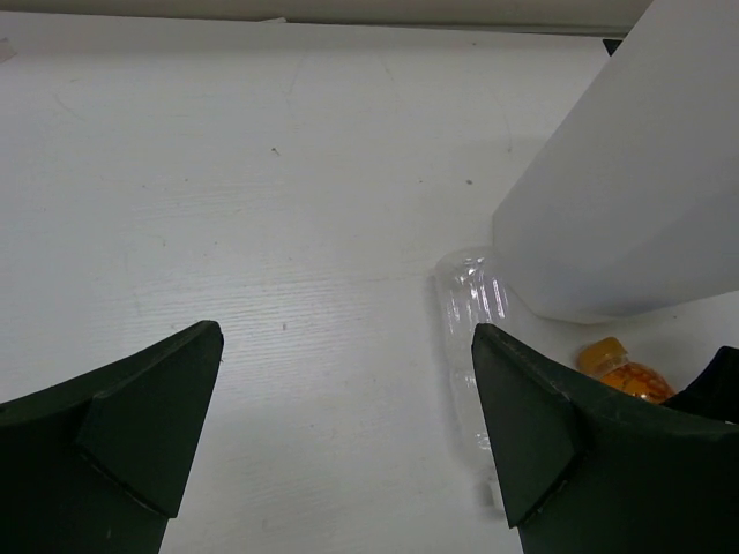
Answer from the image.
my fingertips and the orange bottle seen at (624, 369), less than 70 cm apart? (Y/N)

Y

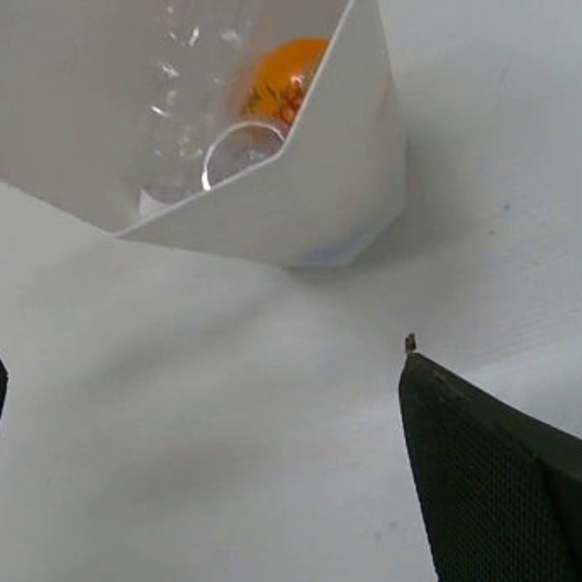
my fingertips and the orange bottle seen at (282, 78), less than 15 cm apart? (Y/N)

N

